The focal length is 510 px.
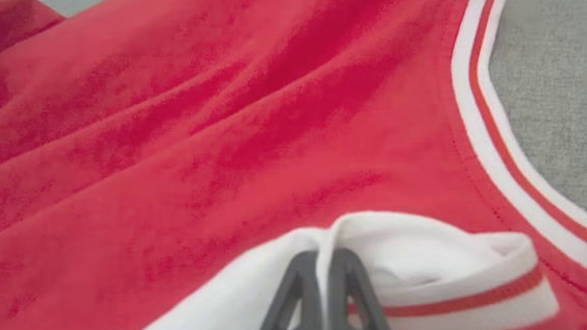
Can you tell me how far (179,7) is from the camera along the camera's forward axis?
22.3cm

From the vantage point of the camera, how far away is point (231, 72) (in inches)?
8.07

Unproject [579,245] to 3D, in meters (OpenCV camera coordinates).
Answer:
(0.078, 0.021, 0.132)

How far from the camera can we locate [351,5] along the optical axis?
202 millimetres

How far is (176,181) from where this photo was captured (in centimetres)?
16.7

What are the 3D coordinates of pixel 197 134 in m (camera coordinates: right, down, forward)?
(-0.031, -0.009, 0.175)

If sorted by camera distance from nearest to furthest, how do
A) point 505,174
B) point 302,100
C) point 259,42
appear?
point 505,174 → point 302,100 → point 259,42

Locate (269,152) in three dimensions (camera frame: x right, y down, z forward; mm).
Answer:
(-8, -4, 176)

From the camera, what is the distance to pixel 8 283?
0.16 m

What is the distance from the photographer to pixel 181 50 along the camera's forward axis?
0.705 ft

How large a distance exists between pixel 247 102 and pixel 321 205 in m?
0.05

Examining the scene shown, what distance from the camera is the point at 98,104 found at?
0.21 meters

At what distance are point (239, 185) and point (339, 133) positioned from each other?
0.04 m

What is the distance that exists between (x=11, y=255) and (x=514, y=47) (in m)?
0.20

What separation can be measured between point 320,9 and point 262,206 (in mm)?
82

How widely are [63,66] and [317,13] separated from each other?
9.9 centimetres

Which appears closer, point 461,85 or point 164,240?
point 164,240

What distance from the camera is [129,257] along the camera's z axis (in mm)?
158

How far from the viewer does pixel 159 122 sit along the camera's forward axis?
0.20m

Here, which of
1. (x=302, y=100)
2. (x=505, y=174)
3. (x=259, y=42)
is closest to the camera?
(x=505, y=174)

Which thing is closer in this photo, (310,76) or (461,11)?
(310,76)

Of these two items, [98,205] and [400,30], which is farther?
[400,30]

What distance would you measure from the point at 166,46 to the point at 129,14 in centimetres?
2.5
